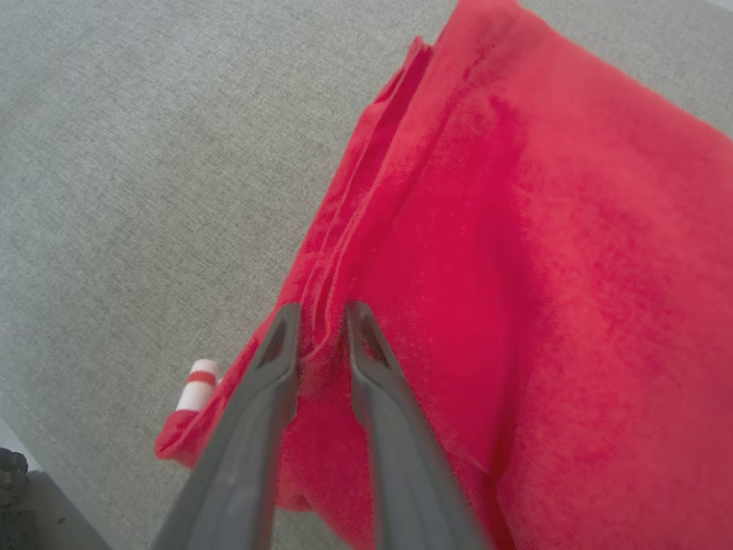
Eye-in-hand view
In this picture, how far from the camera is the surface at (139, 428)? Use cm. Reply in plain English.
Answer: About 11.7 cm.
depth from camera for the surface at (368, 72)
Use cm. Reply in plain English.
Answer: It's about 16.2 cm away.
Please compute the straight-line distance between the surface at (368, 72) and the surface at (139, 428). Use cm. Reply in plain English.
Answer: roughly 16.1 cm
Estimate the distance between the camera and the surface at (285, 138). Use cm. Reply in plain English.
Answer: I'd estimate 14.7 cm.
I'd like the distance from the camera to the surface at (492, 275). Use cm. Reply in plain English.
Answer: 13.8 cm from the camera.
How far is the surface at (134, 332) from where the picture was taken? Use cm. Reply in plain English.
Answer: 12.7 cm, roughly.
Depth to the surface at (26, 317), please. Use cm. Reply in plain English.
Answer: That's 13.0 cm.
